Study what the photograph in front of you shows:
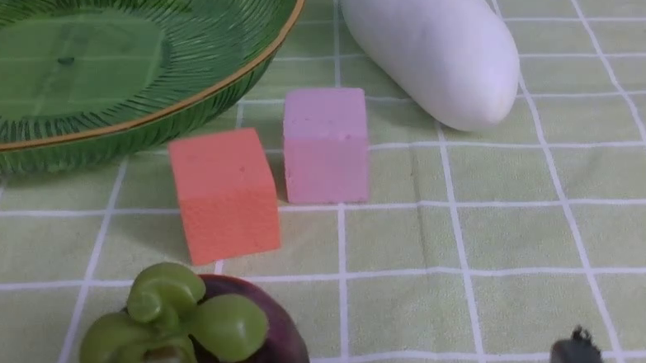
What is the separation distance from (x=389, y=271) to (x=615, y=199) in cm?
10.6

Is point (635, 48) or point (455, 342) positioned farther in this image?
point (635, 48)

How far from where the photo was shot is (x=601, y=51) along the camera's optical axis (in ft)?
1.31

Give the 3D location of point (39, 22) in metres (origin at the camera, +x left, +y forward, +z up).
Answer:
(0.157, 0.432, 0.088)

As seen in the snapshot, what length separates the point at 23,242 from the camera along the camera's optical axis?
305 mm

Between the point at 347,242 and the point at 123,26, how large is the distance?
0.21 meters

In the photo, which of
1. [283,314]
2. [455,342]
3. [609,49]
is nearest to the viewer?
[283,314]

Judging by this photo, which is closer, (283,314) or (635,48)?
(283,314)

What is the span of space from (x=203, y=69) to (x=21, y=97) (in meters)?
0.09

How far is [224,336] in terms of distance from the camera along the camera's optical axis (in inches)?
7.63

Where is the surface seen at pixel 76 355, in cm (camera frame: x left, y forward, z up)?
(8.5, 26.2, -6.0)

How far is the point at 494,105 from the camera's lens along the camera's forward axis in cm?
32.2

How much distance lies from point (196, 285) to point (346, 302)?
0.08 meters

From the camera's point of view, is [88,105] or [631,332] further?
[88,105]

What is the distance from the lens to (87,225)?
310 millimetres

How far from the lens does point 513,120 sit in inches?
13.97

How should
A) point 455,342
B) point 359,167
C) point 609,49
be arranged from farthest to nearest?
point 609,49 → point 359,167 → point 455,342

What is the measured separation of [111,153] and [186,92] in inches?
2.71

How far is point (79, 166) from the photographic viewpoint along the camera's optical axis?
31.9 cm

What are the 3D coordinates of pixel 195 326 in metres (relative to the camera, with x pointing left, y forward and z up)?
(0.033, 0.196, -0.038)

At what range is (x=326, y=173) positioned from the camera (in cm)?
30.6

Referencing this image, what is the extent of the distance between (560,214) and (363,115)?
0.09m

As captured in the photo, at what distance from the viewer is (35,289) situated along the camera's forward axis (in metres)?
0.28
